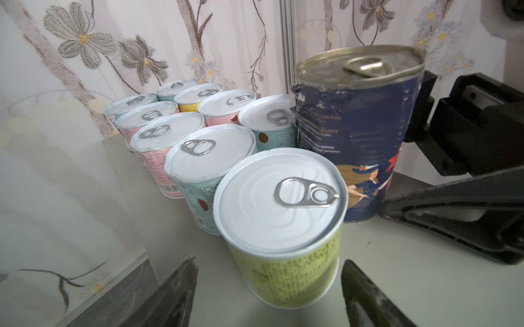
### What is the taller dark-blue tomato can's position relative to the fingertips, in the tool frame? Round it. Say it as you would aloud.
Four centimetres to the right / eight centimetres up / three centimetres forward.

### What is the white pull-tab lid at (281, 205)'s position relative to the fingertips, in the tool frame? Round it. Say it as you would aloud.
One centimetre to the right / three centimetres up / one centimetre forward.

